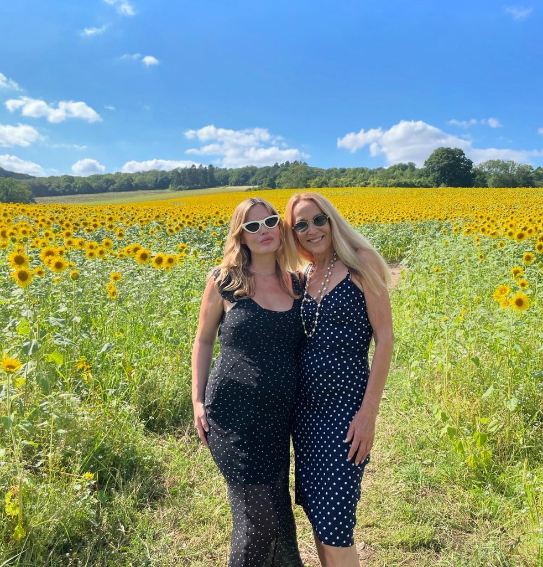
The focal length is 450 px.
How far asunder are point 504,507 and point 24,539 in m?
2.45

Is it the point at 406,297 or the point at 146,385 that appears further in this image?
the point at 406,297

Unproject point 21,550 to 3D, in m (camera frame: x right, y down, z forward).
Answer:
(-1.13, 1.20, 2.01)

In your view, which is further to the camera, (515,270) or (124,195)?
(124,195)

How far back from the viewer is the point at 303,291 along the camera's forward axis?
2.13 meters

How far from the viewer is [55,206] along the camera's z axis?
579 inches

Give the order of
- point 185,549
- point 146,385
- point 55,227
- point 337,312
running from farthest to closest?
point 55,227 → point 146,385 → point 185,549 → point 337,312

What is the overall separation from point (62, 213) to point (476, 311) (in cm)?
1066

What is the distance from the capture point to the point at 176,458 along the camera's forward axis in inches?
118

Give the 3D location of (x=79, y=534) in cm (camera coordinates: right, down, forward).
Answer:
(-97, 126, 225)

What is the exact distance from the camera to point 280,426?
6.40 feet

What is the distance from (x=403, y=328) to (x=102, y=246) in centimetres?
377

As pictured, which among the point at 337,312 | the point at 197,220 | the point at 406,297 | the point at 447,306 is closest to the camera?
the point at 337,312

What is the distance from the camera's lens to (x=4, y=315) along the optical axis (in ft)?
12.2

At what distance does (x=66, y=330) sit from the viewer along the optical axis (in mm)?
3330

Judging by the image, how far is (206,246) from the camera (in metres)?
8.00

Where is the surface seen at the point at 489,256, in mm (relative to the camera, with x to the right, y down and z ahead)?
(2503, -309, 5121)

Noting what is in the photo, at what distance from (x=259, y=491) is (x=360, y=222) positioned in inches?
484

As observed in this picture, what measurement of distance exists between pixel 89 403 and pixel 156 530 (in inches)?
42.9

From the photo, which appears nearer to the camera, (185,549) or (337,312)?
(337,312)

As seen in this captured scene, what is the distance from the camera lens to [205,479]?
2.90 m

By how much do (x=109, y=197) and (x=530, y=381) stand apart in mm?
46669

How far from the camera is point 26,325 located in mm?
2268
